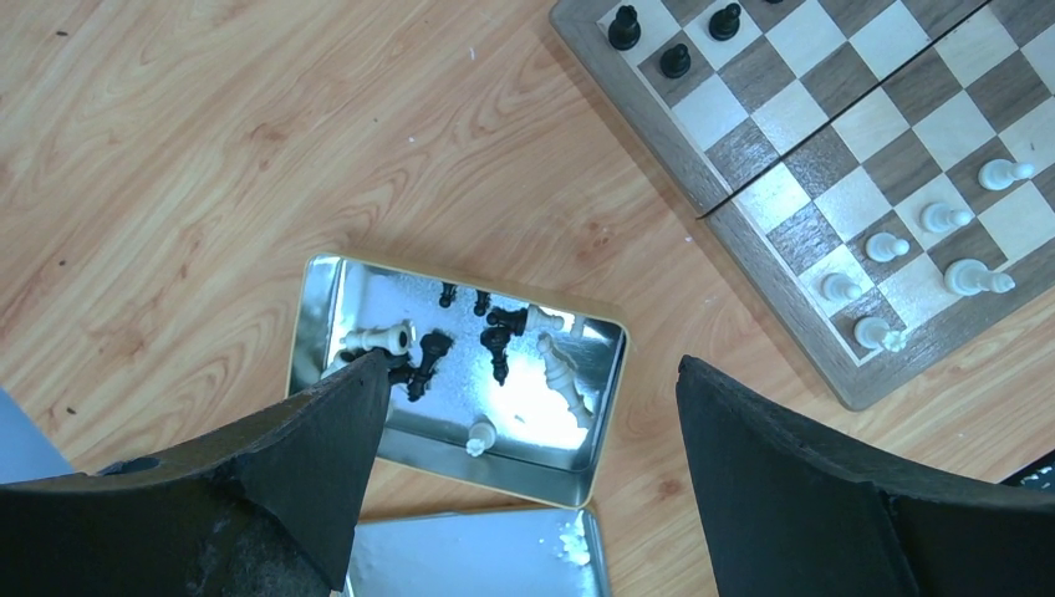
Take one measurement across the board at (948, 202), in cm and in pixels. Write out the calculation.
True span ≈ 14.2 cm
Opposite edges: (868, 95), (1024, 304)
Span in pixels = √((1024 - 868)² + (304 - 95)²) = 261 px
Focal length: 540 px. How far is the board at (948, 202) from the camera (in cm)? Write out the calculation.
Depth = focal length · true span / span in pixels = 540 · 14.2 / 261 = 29.4 cm
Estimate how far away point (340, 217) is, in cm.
35.2
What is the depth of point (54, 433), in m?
0.401
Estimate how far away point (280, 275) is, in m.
0.363
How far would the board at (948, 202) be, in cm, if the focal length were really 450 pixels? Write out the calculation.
Depth = focal length · true span / span in pixels = 450 · 14.2 / 261 = 24.5 cm
